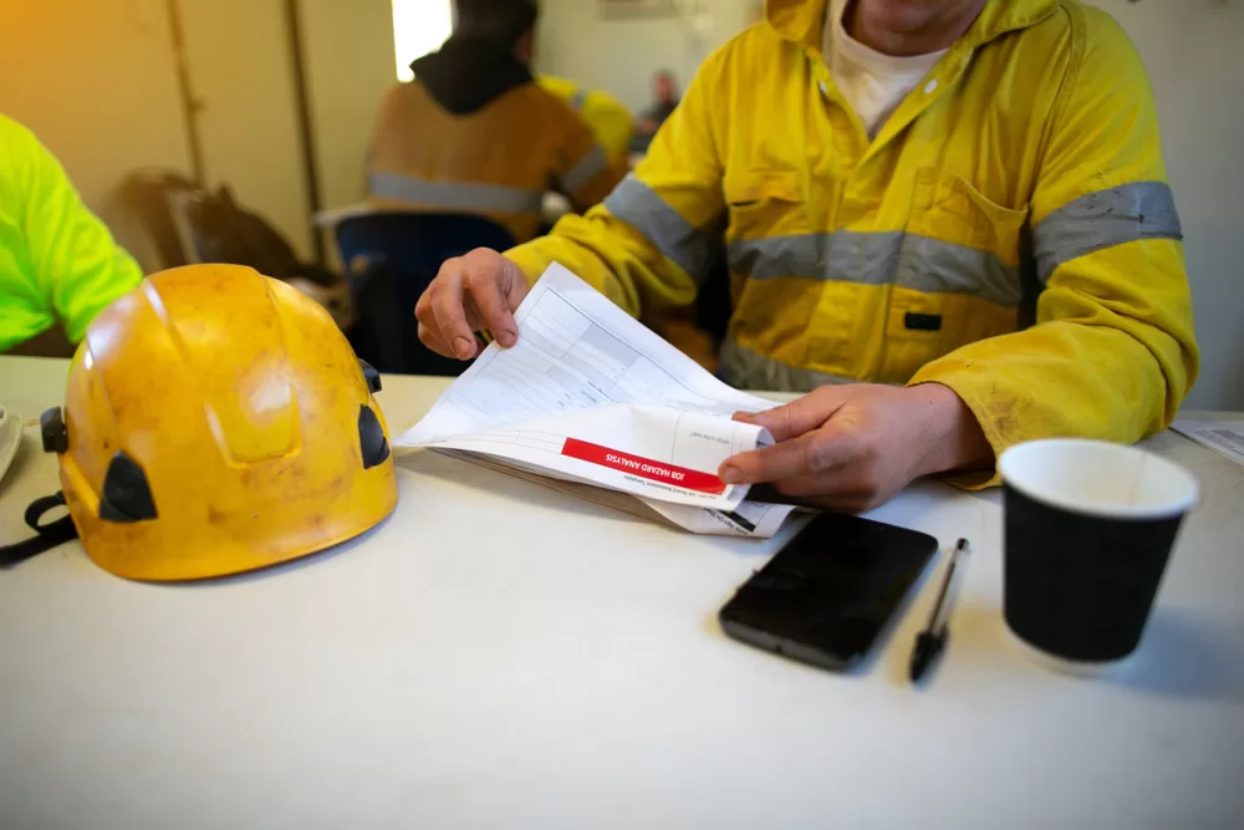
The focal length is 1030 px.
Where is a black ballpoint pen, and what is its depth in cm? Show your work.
Position in the image: (938, 619)
Endpoints: (916, 682), (964, 539)
Size in the image = √((964 - 916)² + (682 - 539)²) = 151 px
Real size ≈ 7.2 cm
Depth = focal length · real size / size in the image = 1030 · 7.2 / 151 = 49.1 cm
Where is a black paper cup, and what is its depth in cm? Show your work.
Position in the image: (1087, 545)
Endpoints: (1067, 670), (1105, 443)
Size in the image = √((1105 - 1067)² + (670 - 443)²) = 230 px
Real size ≈ 10.2 cm
Depth = focal length · real size / size in the image = 1030 · 10.2 / 230 = 45.7 cm
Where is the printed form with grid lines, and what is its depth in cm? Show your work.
Position in the image: (602, 415)
Endpoints: (472, 366), (793, 508)
Size in the image = √((793 - 472)² + (508 - 366)²) = 351 px
Real size ≈ 23.6 cm
Depth = focal length · real size / size in the image = 1030 · 23.6 / 351 = 69.3 cm
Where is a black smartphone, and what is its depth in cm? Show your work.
Position in the image: (830, 590)
Endpoints: (735, 637), (932, 538)
Size in the image = √((932 - 735)² + (637 - 538)²) = 220 px
Real size ≈ 11.2 cm
Depth = focal length · real size / size in the image = 1030 · 11.2 / 220 = 52.4 cm
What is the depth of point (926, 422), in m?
0.615
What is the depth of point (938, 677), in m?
0.477
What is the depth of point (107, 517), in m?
0.559
